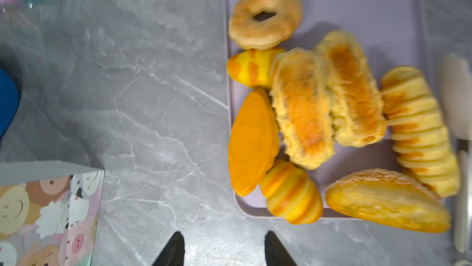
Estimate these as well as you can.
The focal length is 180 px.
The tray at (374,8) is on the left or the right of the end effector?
Right!

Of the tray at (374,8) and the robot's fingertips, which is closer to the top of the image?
The tray at (374,8)

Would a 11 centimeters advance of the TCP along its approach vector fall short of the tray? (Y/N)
Y

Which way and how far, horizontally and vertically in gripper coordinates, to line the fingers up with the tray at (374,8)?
Right by 22.8 centimeters, up by 12.3 centimeters

